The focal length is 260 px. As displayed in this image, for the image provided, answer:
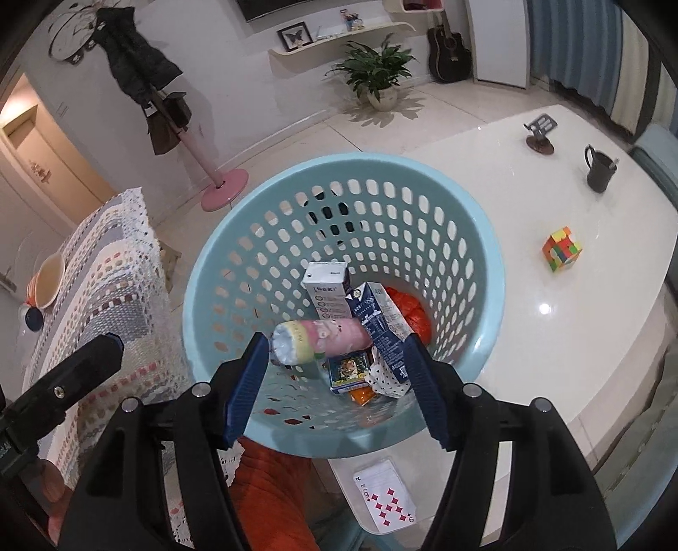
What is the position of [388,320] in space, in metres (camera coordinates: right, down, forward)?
(0.061, 0.054, 0.306)

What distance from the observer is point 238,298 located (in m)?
0.277

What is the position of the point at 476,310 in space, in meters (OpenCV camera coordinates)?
(0.095, 0.024, 0.159)

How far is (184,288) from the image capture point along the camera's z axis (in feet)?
4.015

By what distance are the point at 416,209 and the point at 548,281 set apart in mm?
327

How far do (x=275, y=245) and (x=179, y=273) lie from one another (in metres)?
1.284

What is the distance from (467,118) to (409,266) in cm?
151.7

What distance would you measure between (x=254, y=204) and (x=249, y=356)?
0.720 feet

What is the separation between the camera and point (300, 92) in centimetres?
143.2

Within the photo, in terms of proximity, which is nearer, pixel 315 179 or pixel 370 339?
pixel 315 179

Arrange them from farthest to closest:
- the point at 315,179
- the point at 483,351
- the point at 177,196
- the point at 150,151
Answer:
1. the point at 177,196
2. the point at 150,151
3. the point at 315,179
4. the point at 483,351

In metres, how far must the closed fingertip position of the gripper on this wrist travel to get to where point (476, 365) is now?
0.079

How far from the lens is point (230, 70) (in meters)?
1.128

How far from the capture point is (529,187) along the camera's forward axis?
46.0cm

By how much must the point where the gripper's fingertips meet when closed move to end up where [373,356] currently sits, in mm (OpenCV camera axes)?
(44, 65, 184)

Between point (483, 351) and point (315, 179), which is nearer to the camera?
point (483, 351)

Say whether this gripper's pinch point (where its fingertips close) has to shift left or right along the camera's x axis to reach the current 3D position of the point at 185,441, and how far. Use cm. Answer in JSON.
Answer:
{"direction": "left", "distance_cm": 3.9}

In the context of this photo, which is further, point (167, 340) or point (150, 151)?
point (150, 151)

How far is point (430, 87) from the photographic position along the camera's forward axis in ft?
5.175

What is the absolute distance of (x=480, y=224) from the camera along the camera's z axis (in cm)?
17.1

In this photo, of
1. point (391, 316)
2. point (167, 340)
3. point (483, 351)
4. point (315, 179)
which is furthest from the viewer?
point (391, 316)

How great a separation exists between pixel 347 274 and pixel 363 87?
5.152 ft

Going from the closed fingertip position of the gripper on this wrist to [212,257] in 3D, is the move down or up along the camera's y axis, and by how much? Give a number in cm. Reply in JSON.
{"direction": "up", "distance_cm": 5.5}

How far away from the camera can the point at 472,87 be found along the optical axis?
1.460 meters

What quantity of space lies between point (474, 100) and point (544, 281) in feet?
5.609

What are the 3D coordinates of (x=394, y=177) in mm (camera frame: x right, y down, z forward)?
(57, -97, 244)

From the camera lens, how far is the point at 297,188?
0.281 metres
